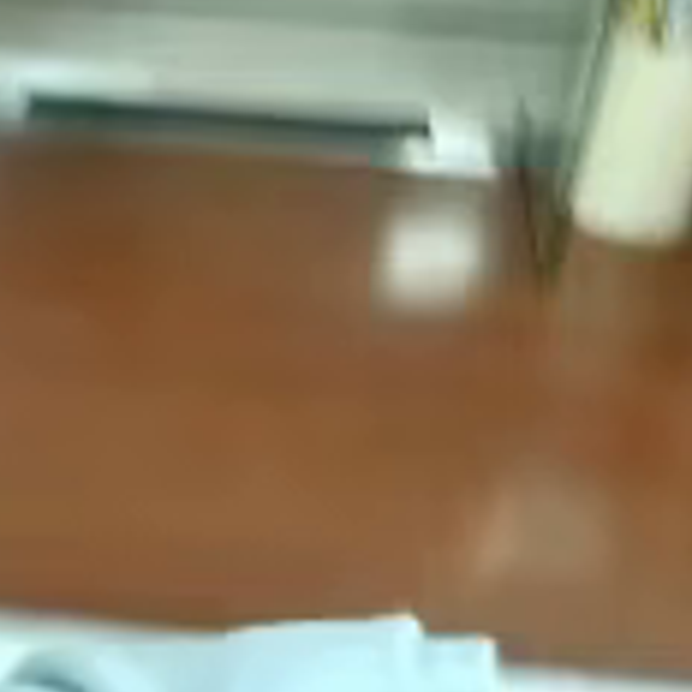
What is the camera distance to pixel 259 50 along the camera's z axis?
114.4 centimetres

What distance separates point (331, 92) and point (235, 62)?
0.275ft

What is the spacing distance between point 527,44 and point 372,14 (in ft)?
0.413

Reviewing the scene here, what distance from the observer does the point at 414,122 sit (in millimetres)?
1186

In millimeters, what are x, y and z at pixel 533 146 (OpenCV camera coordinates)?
(157, -168, 1199)

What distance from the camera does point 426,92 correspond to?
1.166 meters

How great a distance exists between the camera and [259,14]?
112.5cm

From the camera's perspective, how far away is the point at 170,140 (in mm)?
1191

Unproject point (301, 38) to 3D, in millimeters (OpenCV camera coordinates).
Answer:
(-38, -250, 1136)

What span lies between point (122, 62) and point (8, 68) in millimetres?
98

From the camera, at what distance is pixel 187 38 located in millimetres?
1137

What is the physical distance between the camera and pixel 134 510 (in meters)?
0.841

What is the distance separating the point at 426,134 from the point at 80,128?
0.980ft

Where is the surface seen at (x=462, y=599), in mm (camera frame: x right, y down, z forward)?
(69, 150, 815)

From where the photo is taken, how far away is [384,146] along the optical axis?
119.8 centimetres

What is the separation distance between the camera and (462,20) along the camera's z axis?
112.3 cm
